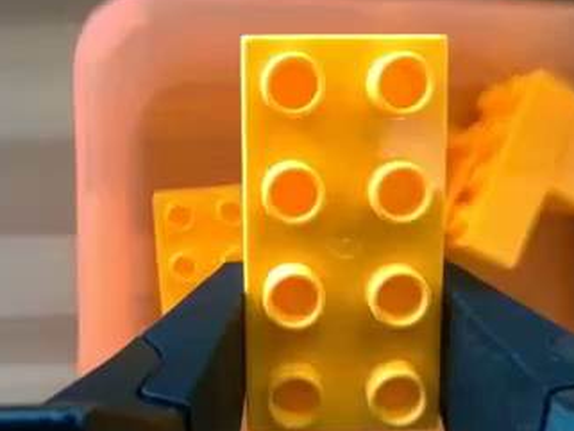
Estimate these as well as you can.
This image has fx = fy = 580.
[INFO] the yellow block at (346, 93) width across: 30 millimeters
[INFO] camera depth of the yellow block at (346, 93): 87 millimeters
